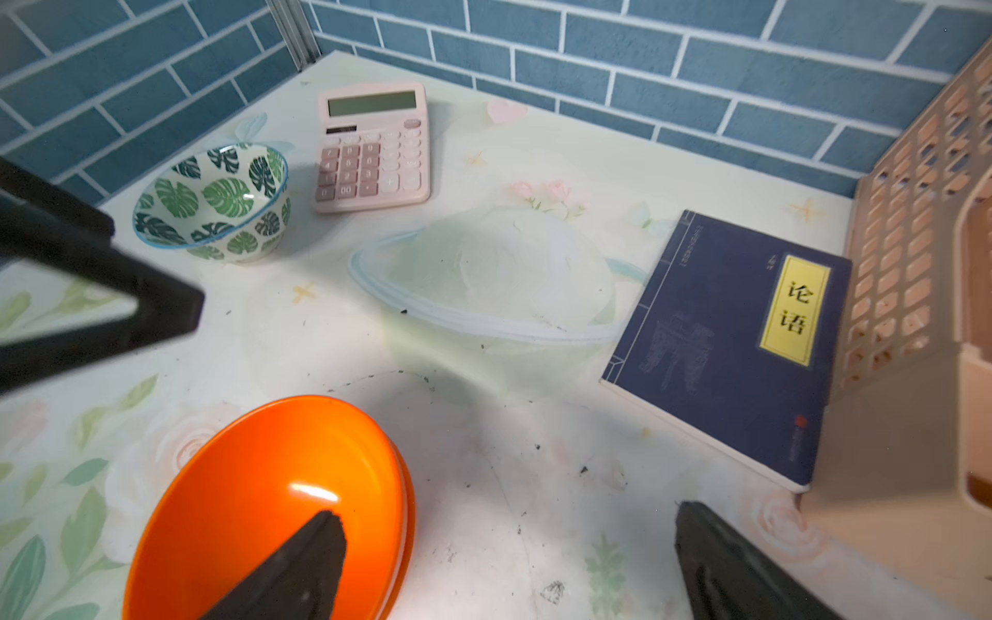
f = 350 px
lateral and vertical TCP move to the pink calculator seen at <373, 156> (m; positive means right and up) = -0.136, 0.070
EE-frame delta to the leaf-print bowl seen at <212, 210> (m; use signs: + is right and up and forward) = -0.281, 0.028, 0.279
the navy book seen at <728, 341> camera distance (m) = 0.258
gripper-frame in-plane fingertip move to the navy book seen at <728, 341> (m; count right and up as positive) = 0.166, -0.039
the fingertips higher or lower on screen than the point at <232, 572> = higher
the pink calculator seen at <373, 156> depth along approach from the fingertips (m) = 0.333
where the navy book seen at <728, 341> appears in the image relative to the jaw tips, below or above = above
